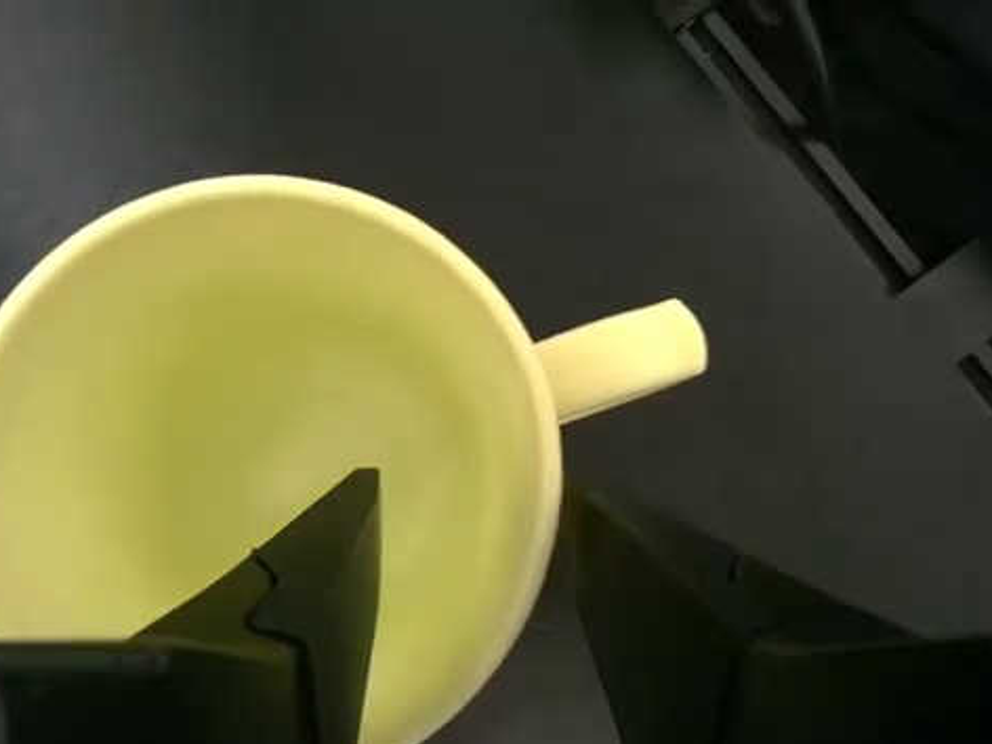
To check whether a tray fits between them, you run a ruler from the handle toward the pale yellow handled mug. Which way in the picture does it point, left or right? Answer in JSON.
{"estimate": "left"}
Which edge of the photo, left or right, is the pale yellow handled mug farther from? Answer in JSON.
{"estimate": "right"}
